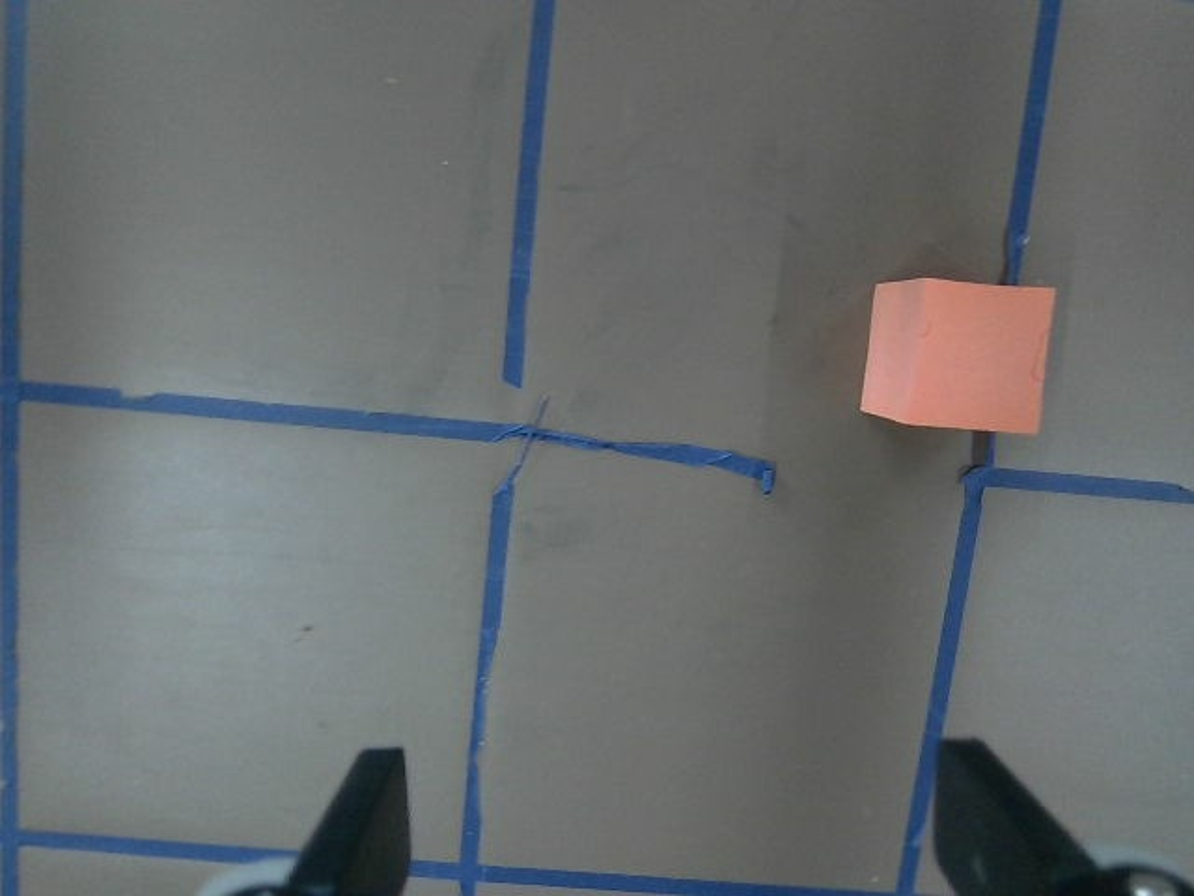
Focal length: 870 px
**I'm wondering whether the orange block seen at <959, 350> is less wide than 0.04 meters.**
no

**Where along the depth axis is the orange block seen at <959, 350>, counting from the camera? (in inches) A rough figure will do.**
roughly 15 inches

